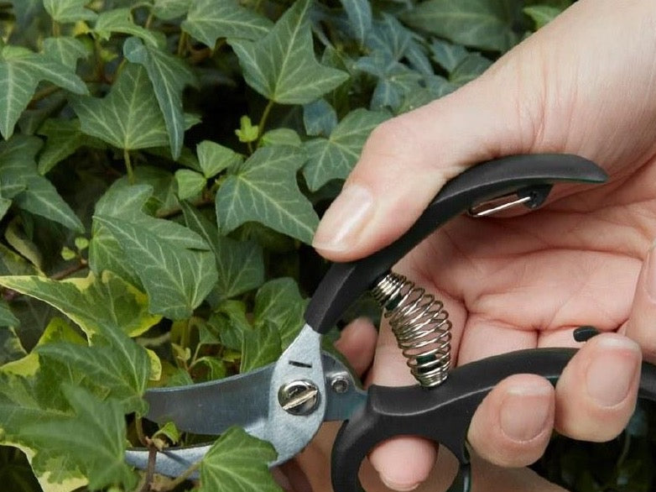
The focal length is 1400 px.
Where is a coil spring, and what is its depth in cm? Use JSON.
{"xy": [417, 327], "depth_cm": 35.7}
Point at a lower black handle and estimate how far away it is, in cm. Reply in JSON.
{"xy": [447, 431], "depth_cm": 36.4}
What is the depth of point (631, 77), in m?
0.41
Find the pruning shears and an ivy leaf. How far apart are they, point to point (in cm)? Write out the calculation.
Pruning shears: at (424, 347), depth ≈ 35.7 cm
Ivy leaf: at (158, 253), depth ≈ 35.6 cm
Offset in the image plane ≈ 7.2 cm
Depth offset = 35.7 − 35.6 = 0.1 cm
Straight-line distance = √(offset in the image plane² + depth offset²) = √(7.2² + 0.1²) = 7.2 cm
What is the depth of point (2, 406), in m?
0.34
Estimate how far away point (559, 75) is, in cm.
39.6
